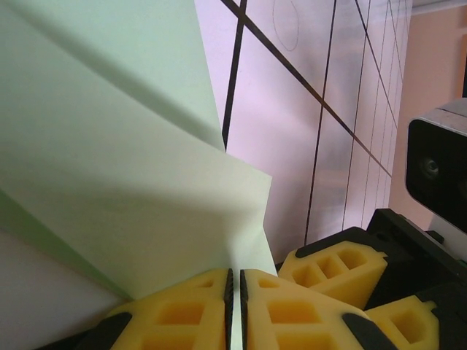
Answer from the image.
Compute the displacement from the fingertips to the thin pale mint-green paper sheet at <110, 183> in the end-effector frame. (Unit: centimeters) Left 2.7 cm, up 4.4 cm and back 1.5 cm.
